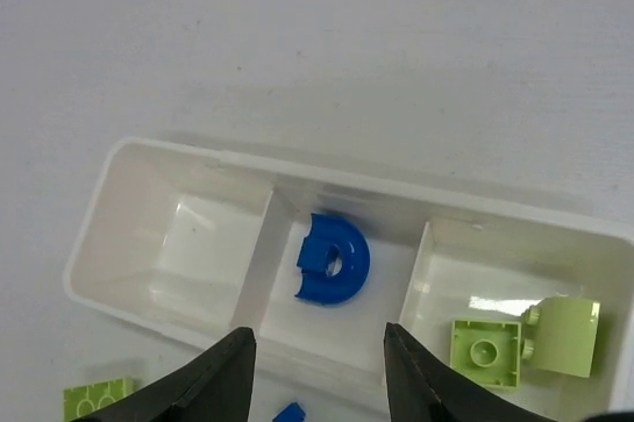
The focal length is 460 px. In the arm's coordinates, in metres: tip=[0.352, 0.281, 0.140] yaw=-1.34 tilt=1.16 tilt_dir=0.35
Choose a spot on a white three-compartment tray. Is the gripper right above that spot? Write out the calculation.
White three-compartment tray: pixel (186, 250)
Where the gripper would land: (385, 363)
Error right in the image ≈ -0.128 m
Error up in the image ≈ 0.077 m
Image right, in the arm's axes = (cos(yaw), sin(yaw)) = (cos(-1.34), sin(-1.34)) = (0.229, -0.973)
Image up, in the arm's axes = (-sin(yaw), cos(yaw)) = (0.973, 0.229)
Move = error right * image right + error up * image up = -0.128 * (0.229, -0.973) + 0.077 * (0.973, 0.229) = (0.046, 0.142) m
New position = tip + move = (0.352, 0.281) + (0.046, 0.142) = (0.398, 0.423) m
Distance to move = sqrt(0.046^2 + 0.142^2) = 0.149 m
Lined up (within 0.02 m)? 0.149 >= 0.02, so no
